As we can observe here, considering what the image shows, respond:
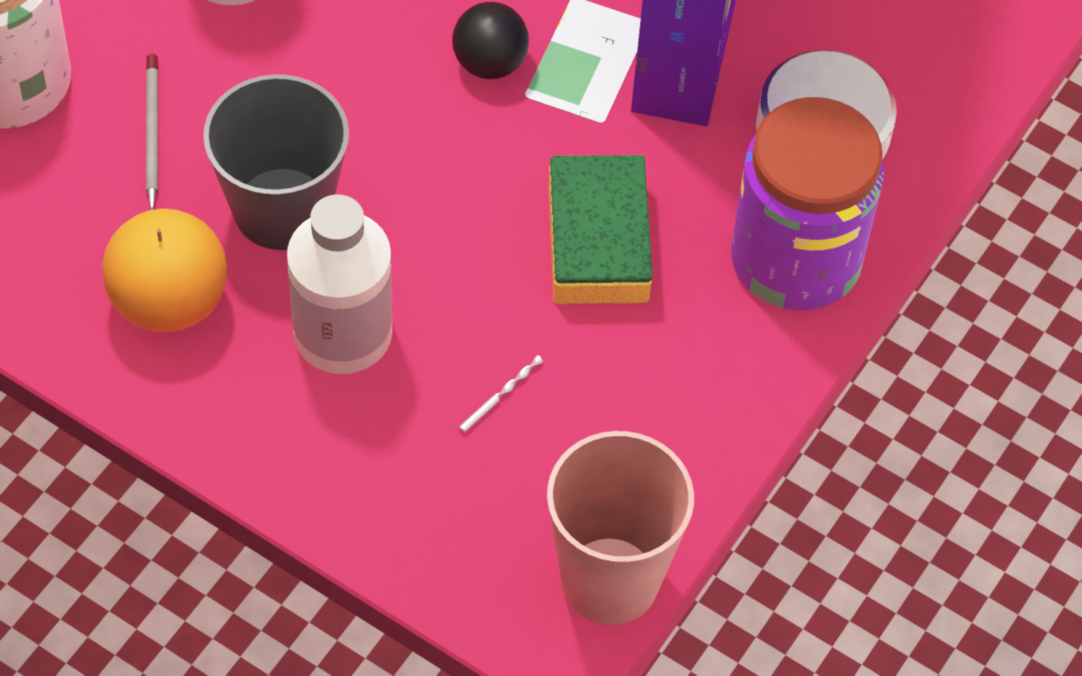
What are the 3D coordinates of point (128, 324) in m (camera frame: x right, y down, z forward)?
(-0.248, -0.008, 1.731)

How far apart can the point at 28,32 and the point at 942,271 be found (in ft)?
3.95

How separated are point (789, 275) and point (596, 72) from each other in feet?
0.70

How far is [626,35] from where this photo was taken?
1852mm

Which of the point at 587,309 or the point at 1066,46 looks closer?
the point at 587,309

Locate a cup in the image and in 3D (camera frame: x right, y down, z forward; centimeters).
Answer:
(275, 153), at (-16.3, -11.4, 177.5)

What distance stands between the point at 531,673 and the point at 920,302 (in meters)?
1.15

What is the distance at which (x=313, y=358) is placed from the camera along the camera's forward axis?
67.43 inches

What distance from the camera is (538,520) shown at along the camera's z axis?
1.67 meters

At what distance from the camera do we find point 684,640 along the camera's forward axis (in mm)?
2503

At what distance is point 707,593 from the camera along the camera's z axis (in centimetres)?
252.6

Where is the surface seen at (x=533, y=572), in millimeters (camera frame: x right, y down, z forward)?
(-4, 135, 1656)

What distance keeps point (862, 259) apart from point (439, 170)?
270 mm

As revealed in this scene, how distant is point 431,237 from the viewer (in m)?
1.77

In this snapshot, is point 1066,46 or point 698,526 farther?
point 1066,46

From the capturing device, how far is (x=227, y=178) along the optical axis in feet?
5.54

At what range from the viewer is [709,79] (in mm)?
1775
